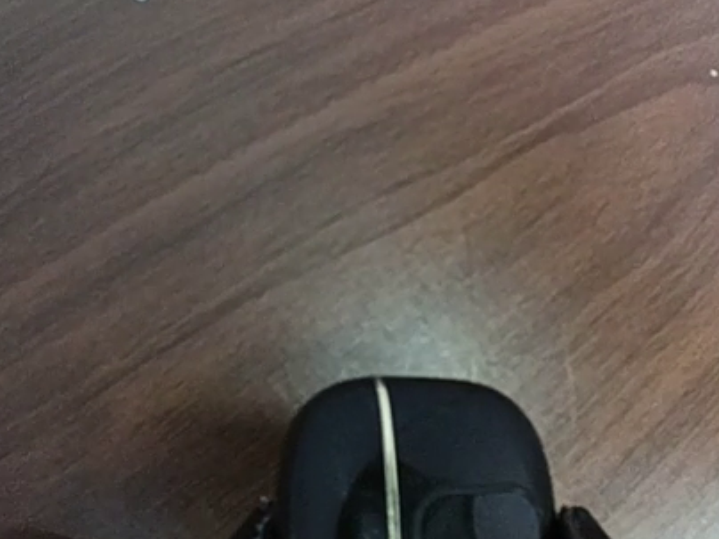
The z-distance from the camera to the spot at (200, 139) is 12.4 centimetres.
The straight-line distance between the spot at (40, 301) and the spot at (61, 276) is 0.7 centimetres.
The spot at (490, 40) is at a depth of 13.6 centimetres.
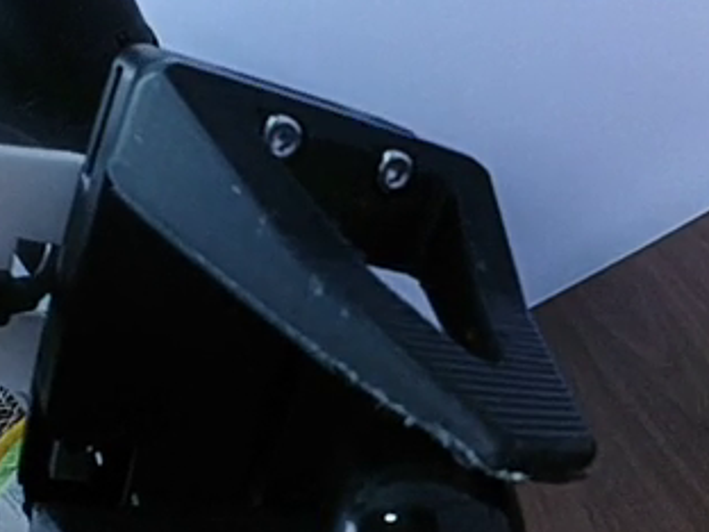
The z-distance from the camera to the spot at (103, 39) is 18.2 centimetres.
The straight-line distance between the spot at (344, 221) and the spot at (607, 262) is 66.1 centimetres.
The spot at (310, 14) is at a depth of 65.2 centimetres.
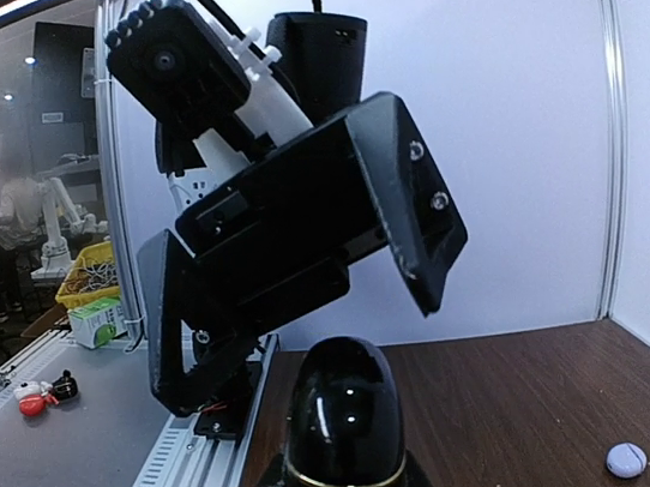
The z-distance from the camera to the spot at (369, 30) is 65.6 centimetres.
The straight-line distance between the spot at (546, 79) and the spot at (404, 156) is 73.2 centimetres.
The spot at (587, 480) is at a depth of 33.5 centimetres.
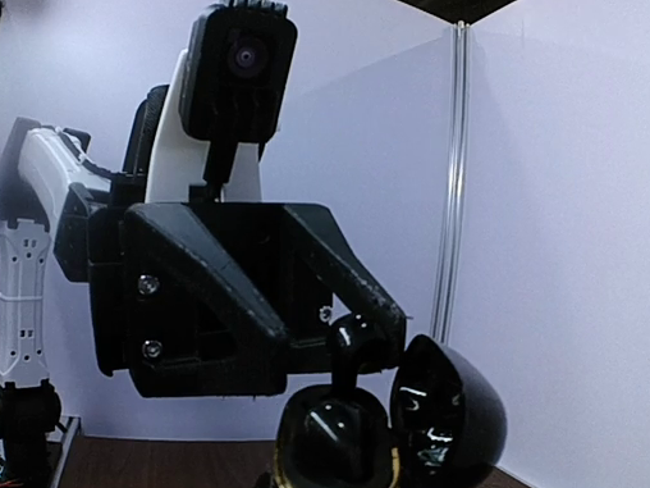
The z-distance from the camera to the spot at (51, 391) is 43.8 centimetres.
The straight-line distance between the spot at (32, 346) and the spot at (616, 222) is 81.5 centimetres.
The spot at (219, 309) is at a depth of 11.0 centimetres.
